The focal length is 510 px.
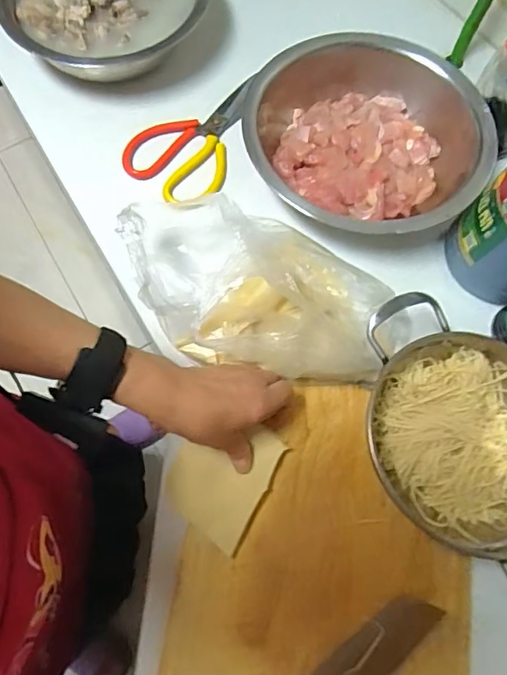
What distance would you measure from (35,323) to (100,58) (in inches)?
15.18

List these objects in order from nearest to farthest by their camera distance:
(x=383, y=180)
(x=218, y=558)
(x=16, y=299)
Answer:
(x=16, y=299) < (x=218, y=558) < (x=383, y=180)

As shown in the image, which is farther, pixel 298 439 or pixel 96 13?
pixel 96 13

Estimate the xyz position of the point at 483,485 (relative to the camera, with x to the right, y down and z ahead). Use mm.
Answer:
(202, 128, 497)

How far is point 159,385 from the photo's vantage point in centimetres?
39.4

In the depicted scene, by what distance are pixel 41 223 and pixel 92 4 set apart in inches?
35.01

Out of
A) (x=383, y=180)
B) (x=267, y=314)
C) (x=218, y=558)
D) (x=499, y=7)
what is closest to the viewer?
(x=218, y=558)

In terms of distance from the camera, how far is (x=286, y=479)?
0.51 meters

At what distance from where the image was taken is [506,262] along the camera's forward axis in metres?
0.53

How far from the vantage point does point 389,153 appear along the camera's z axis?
60.1cm

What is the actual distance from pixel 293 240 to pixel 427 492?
0.26 metres

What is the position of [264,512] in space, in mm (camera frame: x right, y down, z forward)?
(8, 159, 499)

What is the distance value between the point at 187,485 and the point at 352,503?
0.15 meters

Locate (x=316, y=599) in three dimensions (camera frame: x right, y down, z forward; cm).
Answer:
(5.3, 22.5, 48.4)

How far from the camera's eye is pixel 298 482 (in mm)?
509

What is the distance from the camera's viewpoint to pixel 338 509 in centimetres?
50.5

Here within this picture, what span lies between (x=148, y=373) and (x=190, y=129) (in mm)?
386

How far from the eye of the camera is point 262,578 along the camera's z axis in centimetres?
48.6

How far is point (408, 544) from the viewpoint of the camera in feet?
1.62

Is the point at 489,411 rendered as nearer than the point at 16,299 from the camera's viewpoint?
No

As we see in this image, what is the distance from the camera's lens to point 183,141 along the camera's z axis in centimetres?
63.3

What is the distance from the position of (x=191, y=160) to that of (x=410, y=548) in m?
0.48

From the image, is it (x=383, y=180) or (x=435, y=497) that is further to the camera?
(x=383, y=180)
